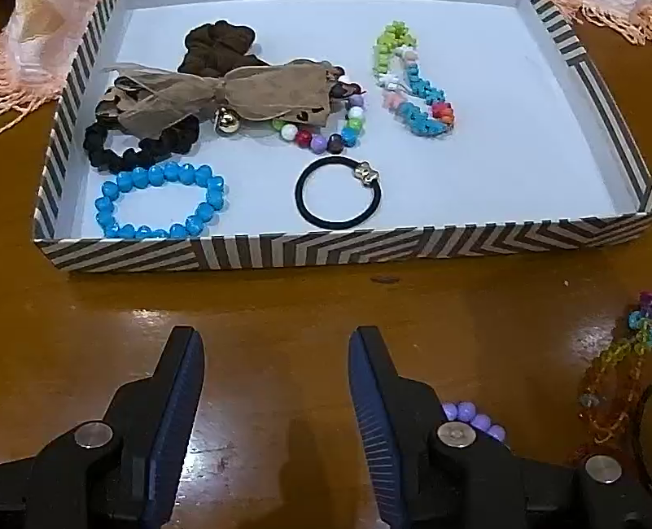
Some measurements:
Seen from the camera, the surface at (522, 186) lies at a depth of 11 in.
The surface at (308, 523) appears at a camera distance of 8 in.
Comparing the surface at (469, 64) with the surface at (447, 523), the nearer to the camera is the surface at (447, 523).
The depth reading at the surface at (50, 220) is 9 in.
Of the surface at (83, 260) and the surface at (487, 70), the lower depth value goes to the surface at (83, 260).
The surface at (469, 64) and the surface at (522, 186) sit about 4 in from each other.
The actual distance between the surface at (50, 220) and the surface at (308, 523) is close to 7 in.
